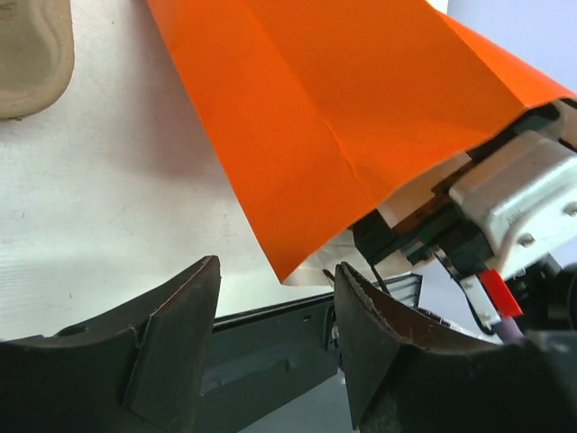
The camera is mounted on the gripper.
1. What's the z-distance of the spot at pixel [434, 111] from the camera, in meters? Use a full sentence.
The z-distance from the camera to the spot at pixel [434, 111] is 0.134 meters.
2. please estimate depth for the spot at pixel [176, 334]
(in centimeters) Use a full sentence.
The camera sees the spot at pixel [176, 334] at a depth of 9.5 centimeters.
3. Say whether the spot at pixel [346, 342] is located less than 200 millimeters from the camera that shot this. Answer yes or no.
Yes
